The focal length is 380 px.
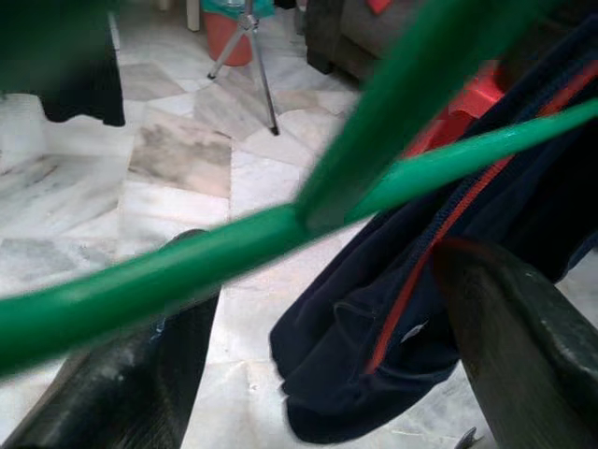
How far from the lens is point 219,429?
2.480 ft

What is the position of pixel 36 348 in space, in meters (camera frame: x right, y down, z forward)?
(-0.037, 0.017, 0.051)

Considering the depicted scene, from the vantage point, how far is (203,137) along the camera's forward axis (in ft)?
4.185

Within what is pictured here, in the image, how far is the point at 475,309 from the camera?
0.076 meters

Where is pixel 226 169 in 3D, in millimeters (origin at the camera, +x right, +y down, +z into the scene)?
(-247, -170, 1198)

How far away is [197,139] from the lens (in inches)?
49.63

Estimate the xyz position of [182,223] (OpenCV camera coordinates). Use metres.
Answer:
(-0.335, -0.001, 1.036)

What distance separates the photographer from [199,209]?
107.8 cm

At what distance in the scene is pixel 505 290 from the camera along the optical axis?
0.225 ft

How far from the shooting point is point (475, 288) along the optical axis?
0.077 m

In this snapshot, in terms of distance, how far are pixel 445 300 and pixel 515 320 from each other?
0.025m

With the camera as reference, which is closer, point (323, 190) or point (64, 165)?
point (323, 190)

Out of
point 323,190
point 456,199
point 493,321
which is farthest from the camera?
point 456,199

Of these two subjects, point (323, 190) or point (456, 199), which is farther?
point (456, 199)

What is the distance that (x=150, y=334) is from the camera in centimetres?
6.1

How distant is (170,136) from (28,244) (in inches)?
20.85

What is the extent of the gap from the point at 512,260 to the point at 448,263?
1.5cm

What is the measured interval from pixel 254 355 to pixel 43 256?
1.848ft

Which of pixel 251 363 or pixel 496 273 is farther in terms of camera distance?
pixel 251 363

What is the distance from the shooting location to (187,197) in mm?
1094

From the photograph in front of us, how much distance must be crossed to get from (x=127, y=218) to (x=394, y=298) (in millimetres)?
1035

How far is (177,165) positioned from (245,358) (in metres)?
0.640

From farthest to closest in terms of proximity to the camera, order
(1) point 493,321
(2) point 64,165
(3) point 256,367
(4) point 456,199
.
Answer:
(2) point 64,165, (3) point 256,367, (4) point 456,199, (1) point 493,321
